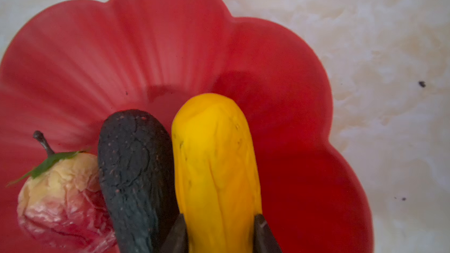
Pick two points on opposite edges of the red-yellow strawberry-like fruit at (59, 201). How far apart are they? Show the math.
Real size ≈ 5.1 cm
Edges: (51, 165), (71, 249)
Apparent size = √((71 - 51)² + (249 - 165)²) = 86 px
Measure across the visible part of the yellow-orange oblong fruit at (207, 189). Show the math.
Real size ≈ 4.0 cm
Edges: (175, 192), (260, 185)
Apparent size = √((260 - 175)² + (192 - 185)²) = 85 px
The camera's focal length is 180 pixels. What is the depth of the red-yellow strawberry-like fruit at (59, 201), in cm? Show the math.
Depth = focal length · real size / apparent size = 180 · 5.1 / 86 = 10.7 cm
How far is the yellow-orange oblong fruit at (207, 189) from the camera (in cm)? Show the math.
Depth = focal length · real size / apparent size = 180 · 4.0 / 85 = 8.5 cm
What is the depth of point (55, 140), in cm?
14.2
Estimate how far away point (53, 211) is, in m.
0.103
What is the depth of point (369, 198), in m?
0.133
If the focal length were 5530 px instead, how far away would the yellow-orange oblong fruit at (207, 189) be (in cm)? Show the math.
Depth = focal length · real size / apparent size = 5530 · 4.0 / 85 = 260.2 cm
